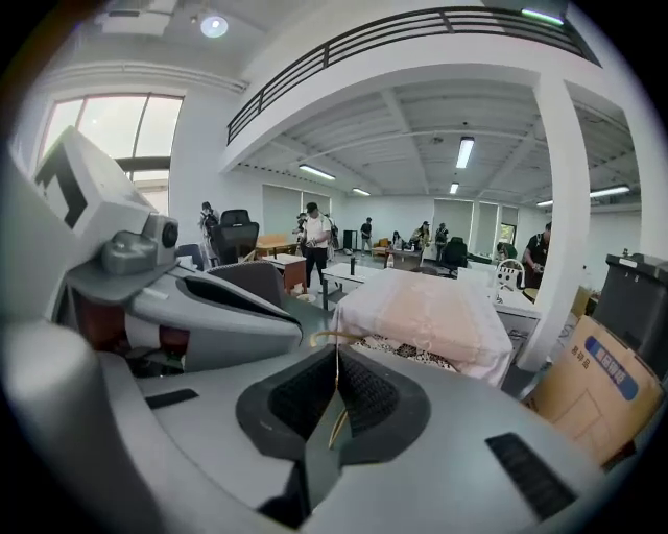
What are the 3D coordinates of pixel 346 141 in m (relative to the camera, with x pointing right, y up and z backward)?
(0.173, 2.324, -2.450)

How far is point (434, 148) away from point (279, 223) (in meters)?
4.335

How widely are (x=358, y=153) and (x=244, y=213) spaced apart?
2.798 meters

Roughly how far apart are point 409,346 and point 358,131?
117.85 inches

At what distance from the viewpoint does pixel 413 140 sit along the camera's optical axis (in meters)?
2.055

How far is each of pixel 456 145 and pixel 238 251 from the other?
150.52 inches

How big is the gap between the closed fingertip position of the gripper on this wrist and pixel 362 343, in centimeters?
55.2

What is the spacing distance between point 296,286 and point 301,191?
12.231ft

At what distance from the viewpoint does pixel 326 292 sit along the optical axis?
5.794ft

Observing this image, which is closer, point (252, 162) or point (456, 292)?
point (456, 292)

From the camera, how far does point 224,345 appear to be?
0.056 m

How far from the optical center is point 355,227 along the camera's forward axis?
5650 millimetres

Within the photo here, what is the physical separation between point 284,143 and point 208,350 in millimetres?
3262

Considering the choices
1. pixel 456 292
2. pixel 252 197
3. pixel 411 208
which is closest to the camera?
pixel 456 292

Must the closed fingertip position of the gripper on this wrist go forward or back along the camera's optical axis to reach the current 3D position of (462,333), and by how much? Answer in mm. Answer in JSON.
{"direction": "forward", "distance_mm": 283}

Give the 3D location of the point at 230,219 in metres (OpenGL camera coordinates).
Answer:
(-1.093, 0.489, -1.402)

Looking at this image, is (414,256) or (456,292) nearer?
(456,292)

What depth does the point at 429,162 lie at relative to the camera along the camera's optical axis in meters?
2.875

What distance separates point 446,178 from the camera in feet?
11.685

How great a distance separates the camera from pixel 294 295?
7.267 feet

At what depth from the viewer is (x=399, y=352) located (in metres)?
0.567

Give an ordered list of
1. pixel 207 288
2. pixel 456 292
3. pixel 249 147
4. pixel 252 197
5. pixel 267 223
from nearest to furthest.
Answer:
pixel 207 288, pixel 456 292, pixel 249 147, pixel 252 197, pixel 267 223

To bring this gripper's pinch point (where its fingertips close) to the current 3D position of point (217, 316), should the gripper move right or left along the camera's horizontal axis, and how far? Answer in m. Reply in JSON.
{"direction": "left", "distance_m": 0.047}

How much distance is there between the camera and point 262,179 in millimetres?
3746

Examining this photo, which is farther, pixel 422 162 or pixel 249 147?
pixel 422 162

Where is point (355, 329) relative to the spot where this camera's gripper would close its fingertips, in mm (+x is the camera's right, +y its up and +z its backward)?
(78, -181, -460)

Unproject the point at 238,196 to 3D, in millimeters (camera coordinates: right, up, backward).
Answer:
(-2463, 1772, -3389)
